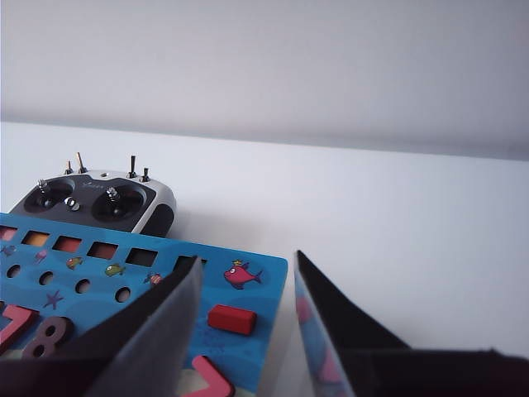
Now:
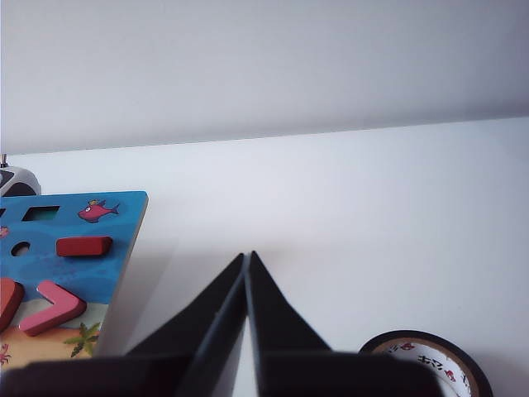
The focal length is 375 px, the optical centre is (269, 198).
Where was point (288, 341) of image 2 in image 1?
on the gripper
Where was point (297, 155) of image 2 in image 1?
[428, 188]
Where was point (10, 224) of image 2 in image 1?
[162, 272]
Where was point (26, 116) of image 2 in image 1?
[155, 99]
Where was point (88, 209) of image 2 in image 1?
[232, 271]
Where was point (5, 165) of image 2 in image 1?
[146, 178]
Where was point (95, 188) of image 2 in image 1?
[219, 196]
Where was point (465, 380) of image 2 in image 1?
out of view
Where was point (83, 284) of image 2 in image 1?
[231, 364]
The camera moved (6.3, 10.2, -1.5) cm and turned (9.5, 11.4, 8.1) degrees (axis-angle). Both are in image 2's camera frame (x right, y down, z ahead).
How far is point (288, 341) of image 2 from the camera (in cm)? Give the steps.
Same point in image 1: it moves with the camera, so can't triangulate
Depth ≈ 8.4 cm
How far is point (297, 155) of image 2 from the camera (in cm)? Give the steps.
Same point in image 1: (428, 188)
Lens distortion: small
Without the rotation = (428, 188) rotated by (-9.5, -11.4, -8.1) degrees = (348, 233)
Shift in y = 233 − 155 = 78 px
Pixels from centre = 233 − 198 = 35 px
Depth = (focal length × move down − pixels from centre × move ahead) / shift = (375 × 10.2 − 35 × (-1.5)) / 78 = (3825 − (-52.5)) / 78 = 3877.5 / 78 = 49.7 cm
